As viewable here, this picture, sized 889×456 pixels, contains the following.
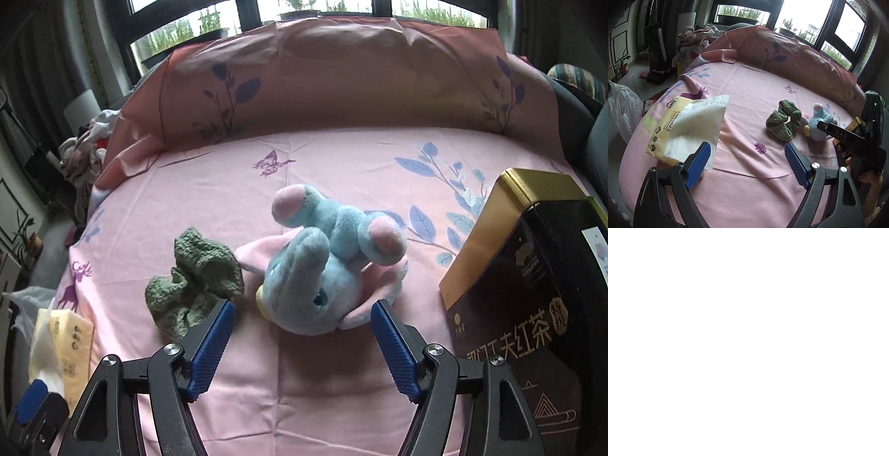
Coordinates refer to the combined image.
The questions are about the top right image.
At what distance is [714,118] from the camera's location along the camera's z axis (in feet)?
0.464

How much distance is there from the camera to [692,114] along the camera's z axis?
0.133 m

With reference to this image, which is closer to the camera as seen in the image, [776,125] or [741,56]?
[776,125]

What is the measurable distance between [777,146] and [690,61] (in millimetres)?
525

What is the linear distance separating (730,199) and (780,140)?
0.160m

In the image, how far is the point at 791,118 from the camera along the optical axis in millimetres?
255

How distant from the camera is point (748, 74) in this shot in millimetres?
383

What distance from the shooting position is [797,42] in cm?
43.8

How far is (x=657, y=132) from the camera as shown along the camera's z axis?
0.107 meters

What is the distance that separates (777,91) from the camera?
364 millimetres

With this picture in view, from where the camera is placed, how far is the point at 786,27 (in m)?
0.865

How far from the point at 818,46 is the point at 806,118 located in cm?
114.5

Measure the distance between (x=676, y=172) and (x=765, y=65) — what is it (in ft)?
1.818

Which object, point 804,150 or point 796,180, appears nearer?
point 796,180

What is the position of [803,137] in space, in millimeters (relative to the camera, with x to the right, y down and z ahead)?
(140, 60, 249)

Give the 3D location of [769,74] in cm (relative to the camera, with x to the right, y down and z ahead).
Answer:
(9.0, -17.7, 44.0)

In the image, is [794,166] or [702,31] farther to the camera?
[702,31]
